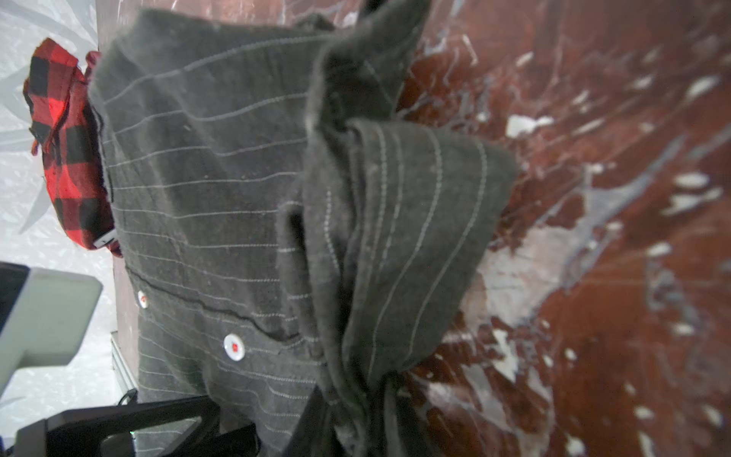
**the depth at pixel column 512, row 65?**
67mm

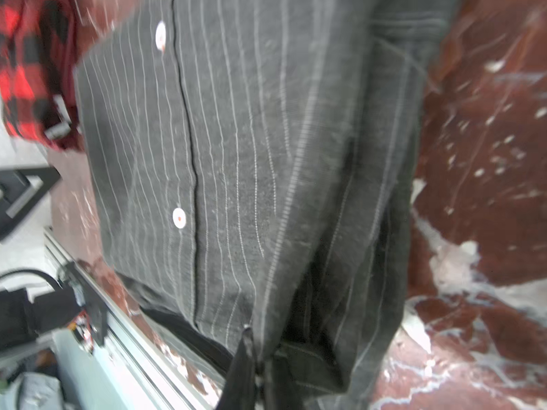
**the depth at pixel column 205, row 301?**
146mm

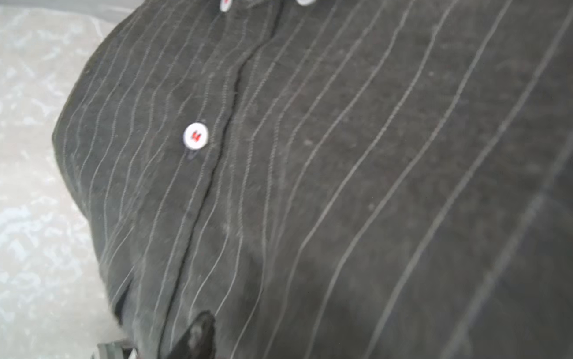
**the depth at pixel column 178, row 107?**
146mm

